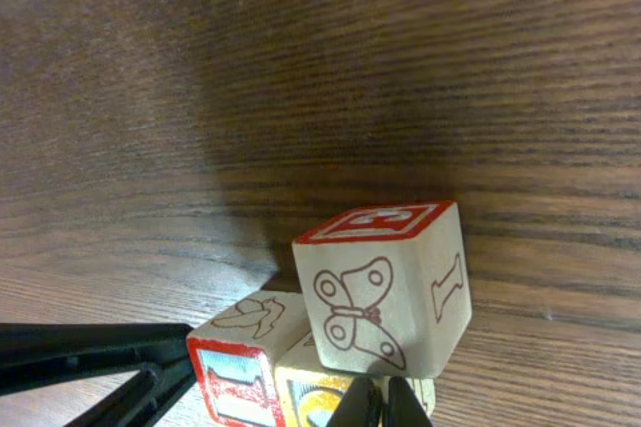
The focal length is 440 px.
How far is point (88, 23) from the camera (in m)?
0.140
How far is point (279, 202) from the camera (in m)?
0.129
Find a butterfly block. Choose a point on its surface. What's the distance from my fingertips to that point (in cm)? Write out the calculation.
Where the fingertips would meet: pixel (377, 398), depth: about 9.5 cm
Butterfly block: pixel (379, 259), depth: about 8.5 cm
Forward = object depth - fingertip depth = 8.5 - 9.5 = -1.0 cm
Right of the fingertips: about 0.1 cm
Down from the fingertips: about -3.1 cm
Total distance = sqrt(forward^2 + right^2 + down^2) = sqrt((-1.0)^2 + 0.1^2 + (-3.1)^2) = 3.3 cm
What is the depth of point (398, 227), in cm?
9.1
